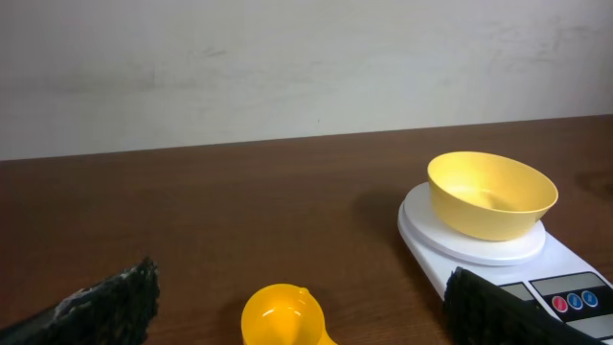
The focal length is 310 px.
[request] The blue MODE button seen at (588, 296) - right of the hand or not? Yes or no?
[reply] yes
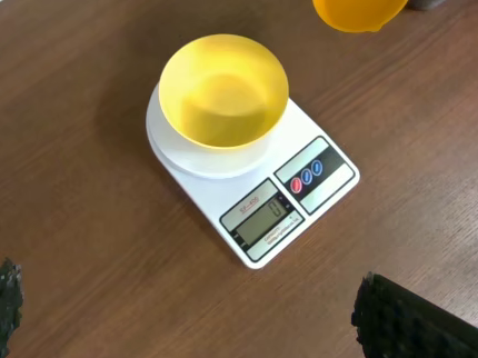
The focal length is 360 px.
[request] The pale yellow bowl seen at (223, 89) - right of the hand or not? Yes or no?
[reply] yes
